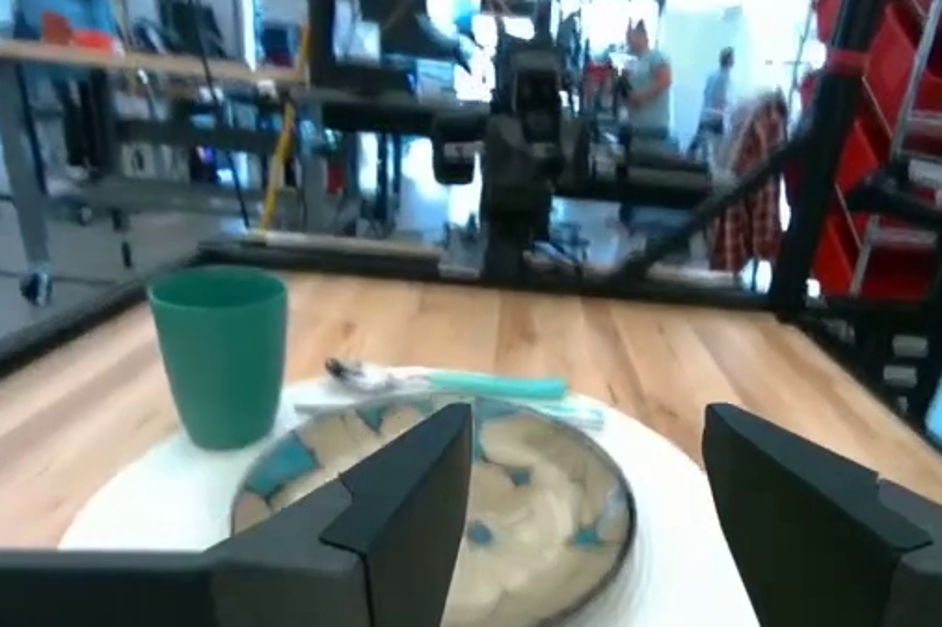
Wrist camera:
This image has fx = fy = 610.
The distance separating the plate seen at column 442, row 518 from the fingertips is 3.5 centimetres.
